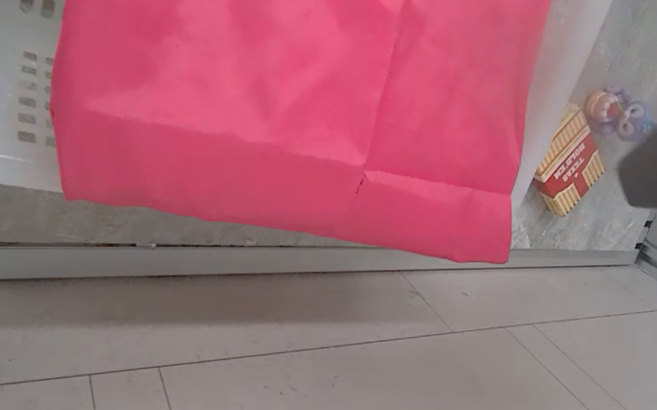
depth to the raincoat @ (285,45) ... 278 millimeters
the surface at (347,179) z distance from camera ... 311 millimeters
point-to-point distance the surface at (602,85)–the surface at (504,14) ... 280 millimeters
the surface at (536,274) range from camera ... 619 millimeters
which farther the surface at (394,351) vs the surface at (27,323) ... The surface at (394,351)
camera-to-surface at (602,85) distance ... 566 millimeters
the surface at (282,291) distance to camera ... 439 millimeters
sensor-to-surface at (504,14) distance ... 345 millimeters
